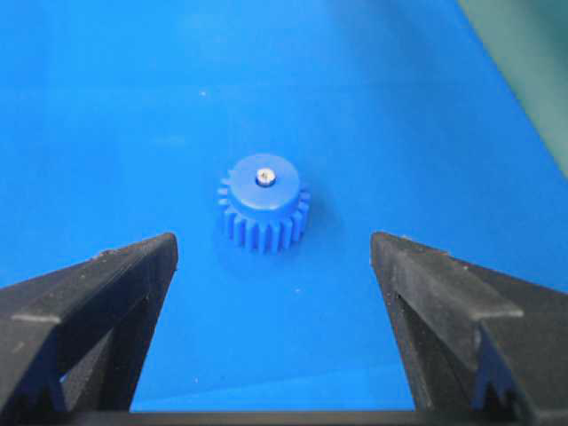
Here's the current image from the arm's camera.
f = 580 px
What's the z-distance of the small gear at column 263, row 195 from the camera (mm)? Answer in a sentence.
The small gear at column 263, row 195 has a depth from the camera of 378 mm.

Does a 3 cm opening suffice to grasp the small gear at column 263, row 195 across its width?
no

